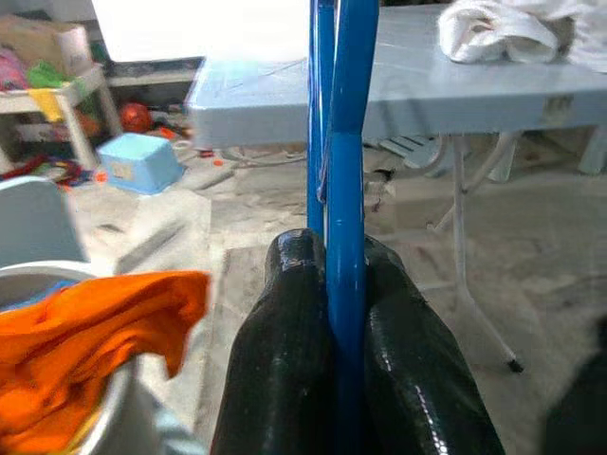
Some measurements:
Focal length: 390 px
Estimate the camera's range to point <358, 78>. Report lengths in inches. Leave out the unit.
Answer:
2.9
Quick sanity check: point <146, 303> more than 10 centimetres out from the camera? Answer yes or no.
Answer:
yes
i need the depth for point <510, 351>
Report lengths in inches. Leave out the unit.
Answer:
36.2
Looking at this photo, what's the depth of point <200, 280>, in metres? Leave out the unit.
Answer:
0.372
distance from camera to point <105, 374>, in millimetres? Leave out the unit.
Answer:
314
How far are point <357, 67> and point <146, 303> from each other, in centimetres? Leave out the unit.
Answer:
32.3
